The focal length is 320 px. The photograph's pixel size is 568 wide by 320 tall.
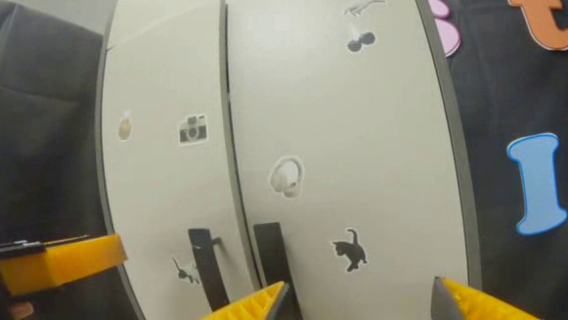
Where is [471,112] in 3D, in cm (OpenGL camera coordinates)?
(51.9, 15.5, -75.8)

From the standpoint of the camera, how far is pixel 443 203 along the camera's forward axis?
31.2cm

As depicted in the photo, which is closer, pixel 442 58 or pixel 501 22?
pixel 442 58

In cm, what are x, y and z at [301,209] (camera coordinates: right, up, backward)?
(2.0, -6.7, -36.8)

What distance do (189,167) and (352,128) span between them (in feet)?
0.71

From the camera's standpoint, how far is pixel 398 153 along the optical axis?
1.099ft

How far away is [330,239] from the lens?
13.95 inches

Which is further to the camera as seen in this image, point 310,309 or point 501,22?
point 501,22

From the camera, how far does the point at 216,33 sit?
0.41m

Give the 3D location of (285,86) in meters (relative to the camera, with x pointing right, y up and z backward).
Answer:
(0.000, 0.104, -0.388)

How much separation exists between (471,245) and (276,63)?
0.35 meters

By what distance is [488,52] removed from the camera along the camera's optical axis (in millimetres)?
732

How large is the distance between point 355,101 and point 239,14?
0.25 meters

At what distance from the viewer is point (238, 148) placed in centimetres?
40.1

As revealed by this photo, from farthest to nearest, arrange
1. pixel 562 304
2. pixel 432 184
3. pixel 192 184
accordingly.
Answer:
pixel 562 304 → pixel 192 184 → pixel 432 184

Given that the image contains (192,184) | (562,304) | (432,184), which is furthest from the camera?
(562,304)

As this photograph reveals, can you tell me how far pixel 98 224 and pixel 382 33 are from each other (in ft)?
2.58

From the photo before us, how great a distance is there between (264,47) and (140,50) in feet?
0.72

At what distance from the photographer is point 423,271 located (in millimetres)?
315

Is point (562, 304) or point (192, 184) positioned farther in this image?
point (562, 304)

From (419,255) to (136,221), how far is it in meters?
0.39

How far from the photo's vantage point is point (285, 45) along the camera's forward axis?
39.6cm

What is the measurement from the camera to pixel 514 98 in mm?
693
